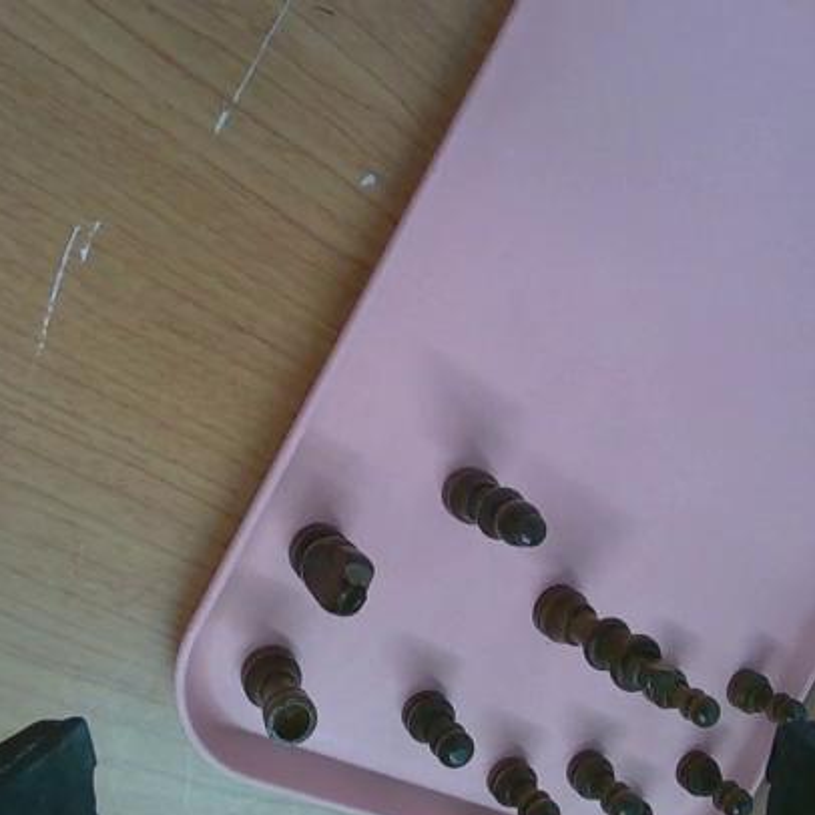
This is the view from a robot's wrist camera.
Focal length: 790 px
(1) Before approaching the pink tray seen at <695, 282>, how far must I move horizontally and vertically to be lined up? In metres, please. Leave out the unit. Use signs: + is right and up.
Solution: [+0.09, +0.02]
(2) Identify whether the dark pawn seen at <488, 506> is left or right of the gripper in the image.
Solution: right
(3) how far forward along the tool axis is the dark pawn seen at <488, 506> relative to the finger tips
In metres, please. Leave out the unit.
Solution: 0.12
(4) Could you estimate how far the pink tray is from the camera? In metres, please. Leave out the unit.
Solution: 0.25
